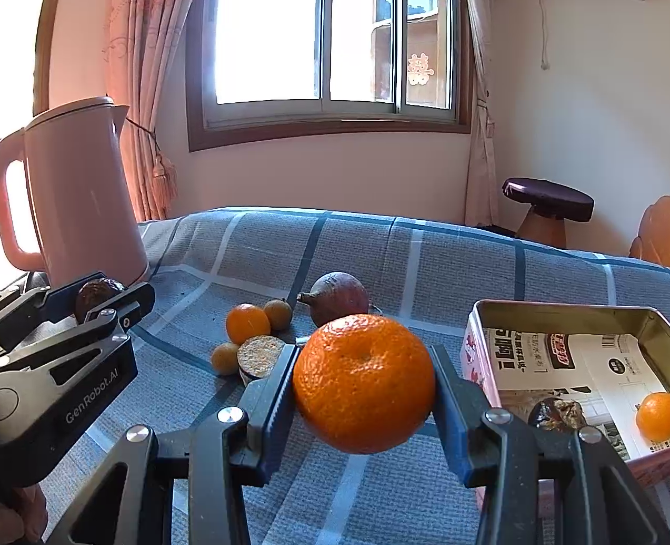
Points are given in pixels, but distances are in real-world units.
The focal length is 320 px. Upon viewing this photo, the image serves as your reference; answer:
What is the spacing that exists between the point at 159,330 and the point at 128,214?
0.15 metres

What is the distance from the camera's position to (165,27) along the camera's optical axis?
2.087 ft

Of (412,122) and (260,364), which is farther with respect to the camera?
(412,122)

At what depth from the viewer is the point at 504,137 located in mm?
2062

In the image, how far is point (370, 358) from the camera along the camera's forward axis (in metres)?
0.09

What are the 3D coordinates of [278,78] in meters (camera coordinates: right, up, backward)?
(-0.251, 0.801, -1.156)

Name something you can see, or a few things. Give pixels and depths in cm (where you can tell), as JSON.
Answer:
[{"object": "open tin box", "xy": [668, 332]}, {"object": "dark fruit", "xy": [555, 412], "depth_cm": 14.4}]

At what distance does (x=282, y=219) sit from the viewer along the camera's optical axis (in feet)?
1.18

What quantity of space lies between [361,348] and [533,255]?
0.26m

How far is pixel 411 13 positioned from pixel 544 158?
1.38 m

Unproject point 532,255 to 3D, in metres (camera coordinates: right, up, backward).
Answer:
(0.191, 0.016, -0.272)

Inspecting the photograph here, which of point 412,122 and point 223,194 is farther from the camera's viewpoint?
point 412,122

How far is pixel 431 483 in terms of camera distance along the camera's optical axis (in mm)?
144

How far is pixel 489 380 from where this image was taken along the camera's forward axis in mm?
156

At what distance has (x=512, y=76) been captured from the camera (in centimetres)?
180.9

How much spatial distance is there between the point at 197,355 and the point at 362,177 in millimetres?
1411

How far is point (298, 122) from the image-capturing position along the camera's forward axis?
1192 mm

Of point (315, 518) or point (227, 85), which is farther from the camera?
point (227, 85)
